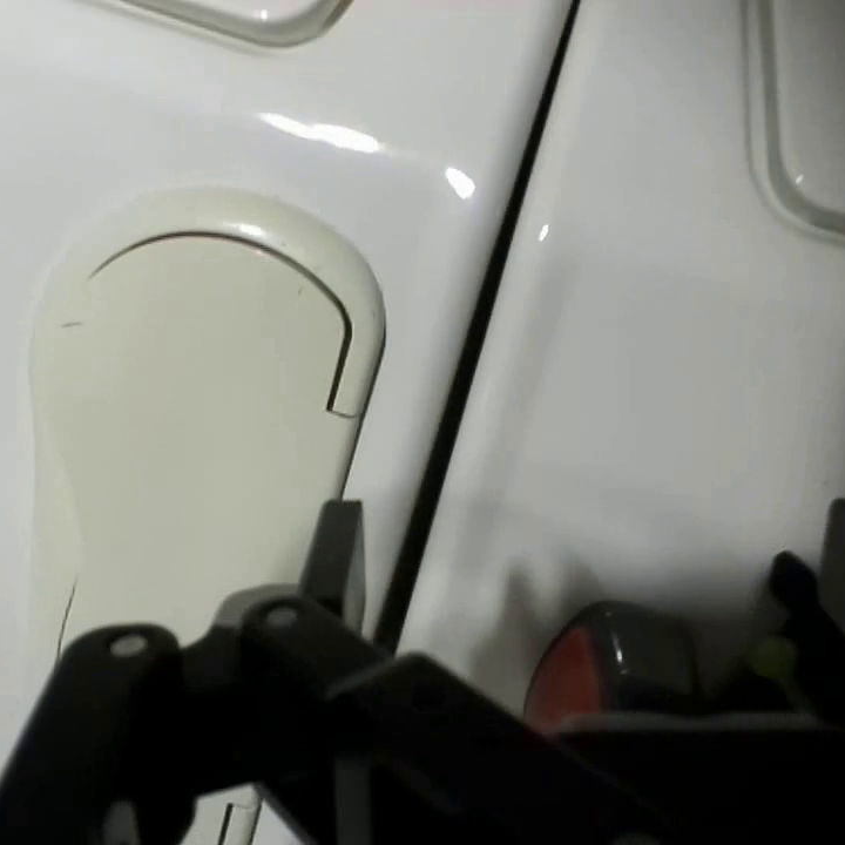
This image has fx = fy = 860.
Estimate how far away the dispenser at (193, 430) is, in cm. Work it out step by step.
True size ≈ 13.7 cm
Opposite edges: (35, 430), (357, 430)
Size in pixels = 357 - 35 = 322 px
Depth = focal length * true size / size in pixels = 860 * 13.7 / 322 = 36.6 cm
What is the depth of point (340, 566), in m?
0.131
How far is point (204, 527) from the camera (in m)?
0.365
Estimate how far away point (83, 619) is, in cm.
38.7
